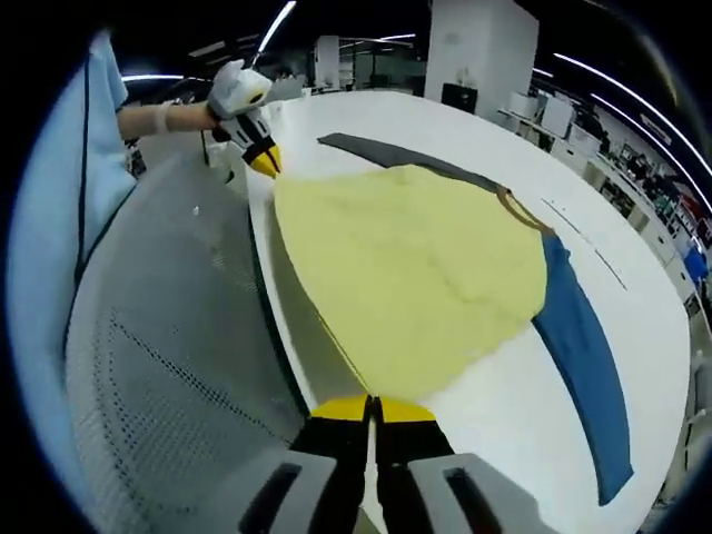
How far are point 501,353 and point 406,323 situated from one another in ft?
0.34

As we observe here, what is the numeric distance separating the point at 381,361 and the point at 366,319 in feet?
0.13

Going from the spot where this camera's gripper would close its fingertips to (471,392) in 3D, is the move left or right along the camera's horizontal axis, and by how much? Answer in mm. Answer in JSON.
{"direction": "right", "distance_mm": 82}

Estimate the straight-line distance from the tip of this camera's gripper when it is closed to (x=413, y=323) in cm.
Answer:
8.6

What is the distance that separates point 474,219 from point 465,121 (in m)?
0.77

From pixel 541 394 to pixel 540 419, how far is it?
0.03m

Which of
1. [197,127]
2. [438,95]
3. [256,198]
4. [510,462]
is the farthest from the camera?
[438,95]

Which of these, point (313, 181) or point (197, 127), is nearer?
point (197, 127)

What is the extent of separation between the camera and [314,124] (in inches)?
25.44

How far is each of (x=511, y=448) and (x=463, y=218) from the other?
0.971ft

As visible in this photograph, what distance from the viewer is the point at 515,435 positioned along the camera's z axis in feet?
0.49

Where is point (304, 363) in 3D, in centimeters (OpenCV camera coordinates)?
(-5.8, 7.1, 20.2)

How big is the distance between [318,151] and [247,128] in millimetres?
232

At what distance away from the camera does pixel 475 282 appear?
0.24 metres

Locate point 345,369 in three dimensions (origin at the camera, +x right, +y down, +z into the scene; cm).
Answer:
(-1.9, 7.5, 19.8)

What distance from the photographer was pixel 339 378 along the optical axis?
19.3 cm

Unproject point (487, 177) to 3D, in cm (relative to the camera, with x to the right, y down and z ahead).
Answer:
(25.7, -23.1, 41.8)

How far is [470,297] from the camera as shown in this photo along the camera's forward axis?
229mm

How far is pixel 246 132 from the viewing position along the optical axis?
263mm

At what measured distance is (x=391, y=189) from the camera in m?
0.35

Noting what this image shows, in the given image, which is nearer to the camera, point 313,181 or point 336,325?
point 336,325

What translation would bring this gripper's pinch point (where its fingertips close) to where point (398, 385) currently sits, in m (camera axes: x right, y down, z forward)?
(0.014, 0.024, 0.046)

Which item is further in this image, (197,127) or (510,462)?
(197,127)

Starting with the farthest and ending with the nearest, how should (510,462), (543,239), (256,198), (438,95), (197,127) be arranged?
(438,95)
(256,198)
(543,239)
(197,127)
(510,462)

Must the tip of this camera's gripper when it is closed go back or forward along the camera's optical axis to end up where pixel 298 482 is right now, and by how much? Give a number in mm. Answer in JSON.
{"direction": "back", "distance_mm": 83}

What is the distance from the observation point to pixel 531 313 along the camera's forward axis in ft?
0.73

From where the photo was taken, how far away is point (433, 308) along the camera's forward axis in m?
0.21
